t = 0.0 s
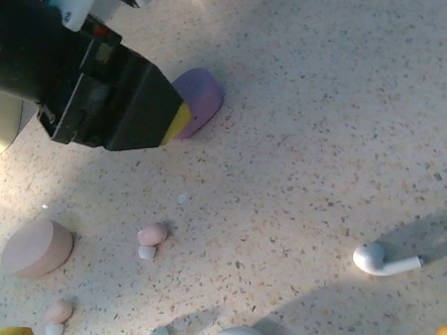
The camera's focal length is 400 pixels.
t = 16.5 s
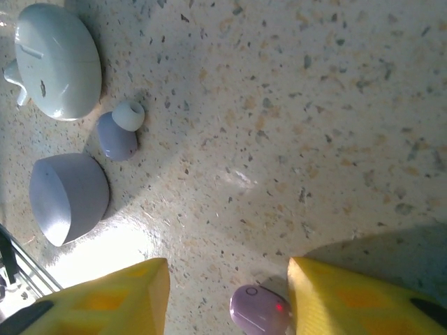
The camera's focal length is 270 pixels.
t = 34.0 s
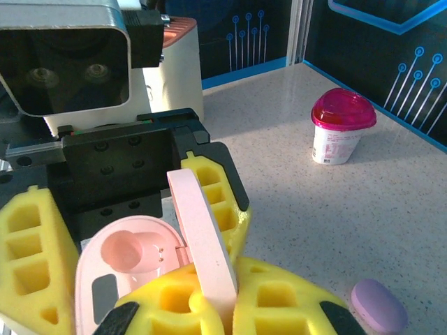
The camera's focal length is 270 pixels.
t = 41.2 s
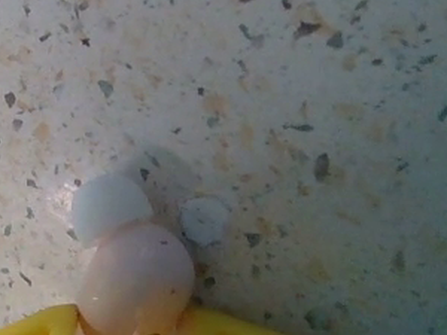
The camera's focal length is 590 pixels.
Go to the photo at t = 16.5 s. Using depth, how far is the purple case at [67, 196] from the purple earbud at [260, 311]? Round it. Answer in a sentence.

My estimate is 10 cm.

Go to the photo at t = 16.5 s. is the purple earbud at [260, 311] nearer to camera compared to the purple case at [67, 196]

Yes

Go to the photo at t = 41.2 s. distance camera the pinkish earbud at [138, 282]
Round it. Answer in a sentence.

I'd estimate 8 cm.

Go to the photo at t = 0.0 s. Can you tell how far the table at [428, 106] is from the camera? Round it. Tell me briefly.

23 cm.

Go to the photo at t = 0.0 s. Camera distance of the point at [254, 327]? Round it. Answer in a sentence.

The depth is 22 cm.

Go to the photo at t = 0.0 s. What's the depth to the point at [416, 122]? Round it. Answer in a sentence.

I'd say 23 cm.

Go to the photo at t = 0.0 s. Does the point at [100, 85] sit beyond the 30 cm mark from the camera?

No

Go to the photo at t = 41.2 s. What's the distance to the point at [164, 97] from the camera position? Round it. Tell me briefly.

Roughly 9 cm from the viewpoint.

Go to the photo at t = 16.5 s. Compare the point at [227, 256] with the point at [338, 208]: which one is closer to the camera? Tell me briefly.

Going with the point at [338, 208].

